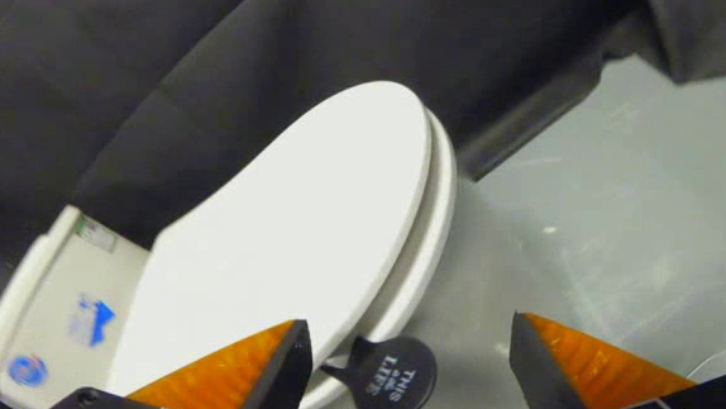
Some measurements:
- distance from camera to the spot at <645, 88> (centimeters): 64.5
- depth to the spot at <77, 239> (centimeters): 46.1
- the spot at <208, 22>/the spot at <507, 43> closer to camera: spot at <208, 22>
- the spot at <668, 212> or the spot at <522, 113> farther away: spot at <522, 113>
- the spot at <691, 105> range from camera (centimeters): 53.9
